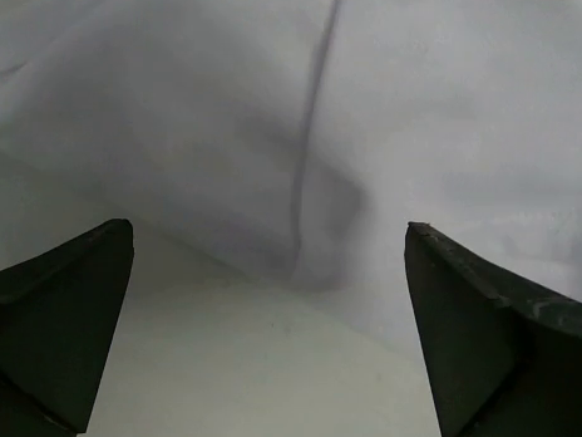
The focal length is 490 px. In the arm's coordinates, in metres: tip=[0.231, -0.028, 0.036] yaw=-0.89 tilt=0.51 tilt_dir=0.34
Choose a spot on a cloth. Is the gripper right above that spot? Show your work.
Cloth: at (291, 64)
Spot straight below the gripper: (255, 193)
Error right in the image ~ 0.012 m
Error up in the image ~ 0.045 m
Image right, in the arm's axes = (cos(yaw), sin(yaw)) = (cos(-0.89), sin(-0.89)) = (0.629, -0.777)
Image up, in the arm's axes = (-sin(yaw), cos(yaw)) = (0.777, 0.629)
Move = error right * image right + error up * image up = 0.012 * (0.629, -0.777) + 0.045 * (0.777, 0.629) = (0.043, 0.019) m
Target = tip + move = (0.231, -0.028) + (0.043, 0.019) = (0.274, -0.009) m
Length of the move = sqrt(0.043**2 + 0.019**2) = 0.047 m
Lined up (within 0.02 m)? 0.047 >= 0.02, so no
